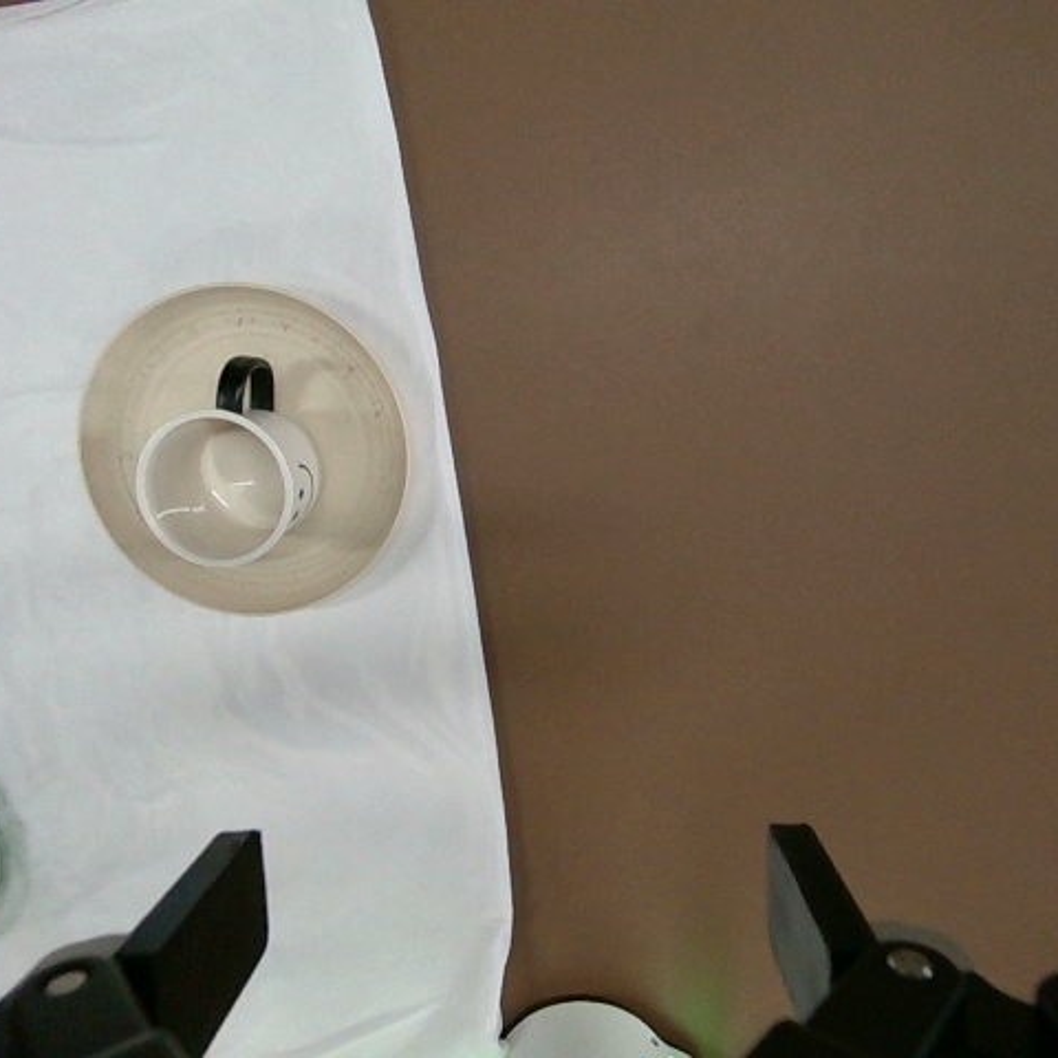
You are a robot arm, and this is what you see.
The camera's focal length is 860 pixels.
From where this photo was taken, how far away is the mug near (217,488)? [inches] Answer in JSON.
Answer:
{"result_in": 23.5}
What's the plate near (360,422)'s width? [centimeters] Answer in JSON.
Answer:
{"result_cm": 22.6}
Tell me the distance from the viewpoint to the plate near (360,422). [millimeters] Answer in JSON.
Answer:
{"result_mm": 588}
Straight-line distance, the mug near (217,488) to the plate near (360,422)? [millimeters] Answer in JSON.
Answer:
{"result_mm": 113}
